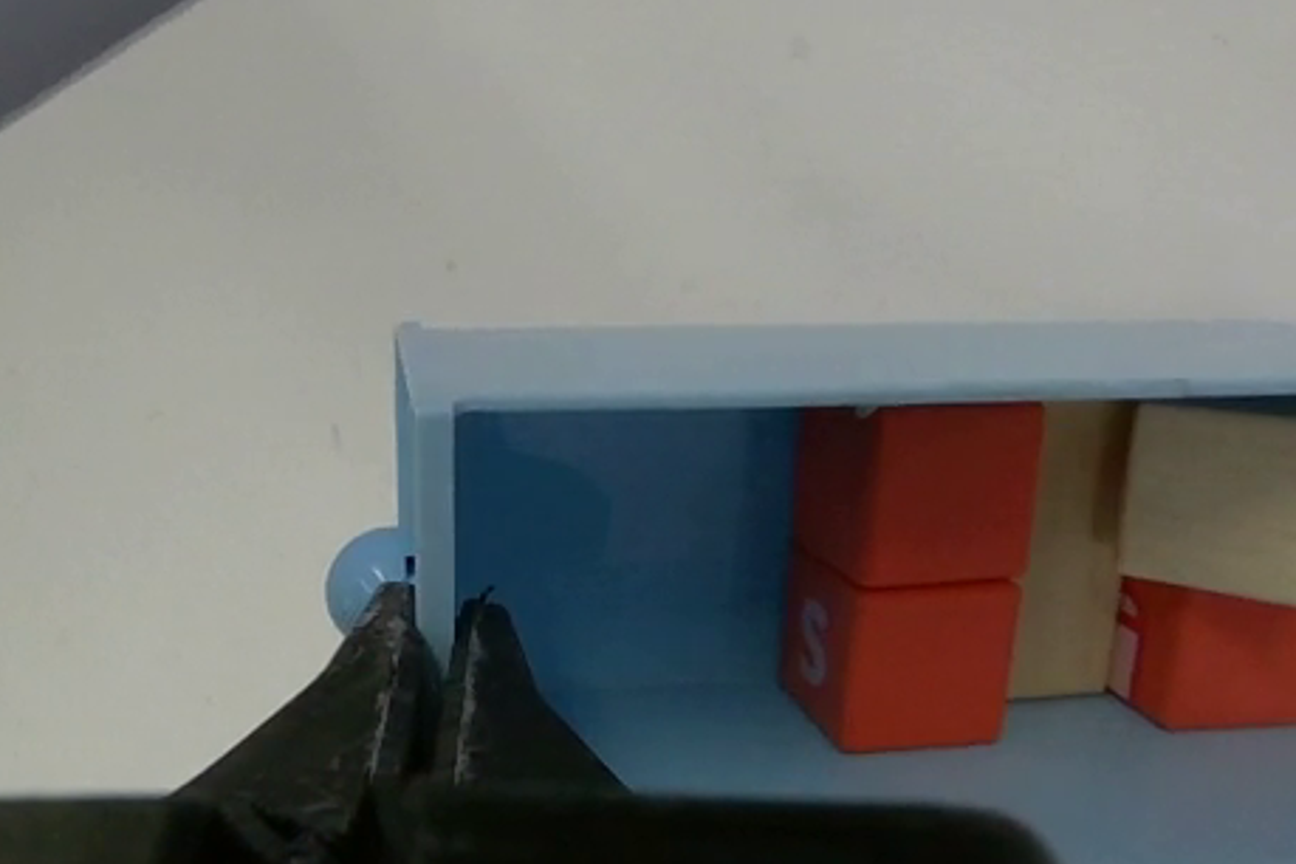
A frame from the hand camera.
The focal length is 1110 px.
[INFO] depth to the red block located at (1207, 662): 0.181 m
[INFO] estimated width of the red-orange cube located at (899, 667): 0.036 m
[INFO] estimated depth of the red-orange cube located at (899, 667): 0.175 m
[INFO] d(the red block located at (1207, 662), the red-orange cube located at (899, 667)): 0.054 m
